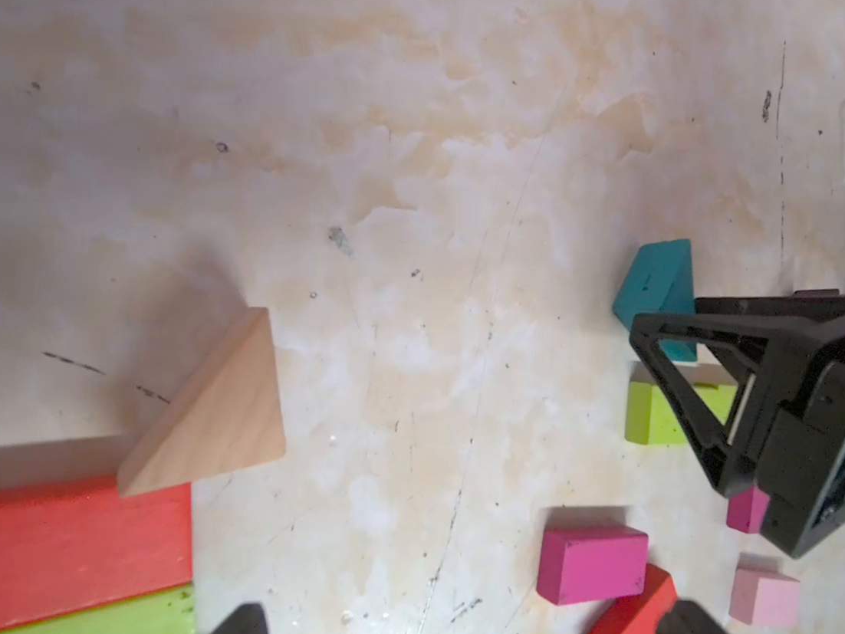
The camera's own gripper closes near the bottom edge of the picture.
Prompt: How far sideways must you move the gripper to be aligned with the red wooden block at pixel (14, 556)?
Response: 11.0 centimeters left

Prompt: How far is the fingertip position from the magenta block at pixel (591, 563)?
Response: 16.5 centimeters

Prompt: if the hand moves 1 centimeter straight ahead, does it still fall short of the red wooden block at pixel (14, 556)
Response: yes

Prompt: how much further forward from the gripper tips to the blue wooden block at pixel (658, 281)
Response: 17.5 centimeters

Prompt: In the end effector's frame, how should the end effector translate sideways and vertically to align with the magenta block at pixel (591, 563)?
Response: 5.9 centimeters right, 10.9 centimeters down

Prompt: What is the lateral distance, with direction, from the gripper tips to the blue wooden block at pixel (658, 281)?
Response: 9.4 centimeters right

